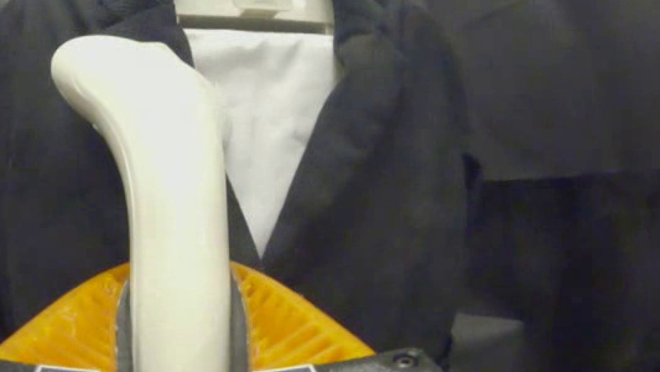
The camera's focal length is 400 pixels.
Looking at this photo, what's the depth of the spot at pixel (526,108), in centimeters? 69.4
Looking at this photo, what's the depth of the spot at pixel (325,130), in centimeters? 25.9
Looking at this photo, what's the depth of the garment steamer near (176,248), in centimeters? 10.7
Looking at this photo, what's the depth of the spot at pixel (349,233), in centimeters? 27.2
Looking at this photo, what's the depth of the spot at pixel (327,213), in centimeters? 25.9
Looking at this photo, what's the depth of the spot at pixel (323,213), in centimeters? 25.7
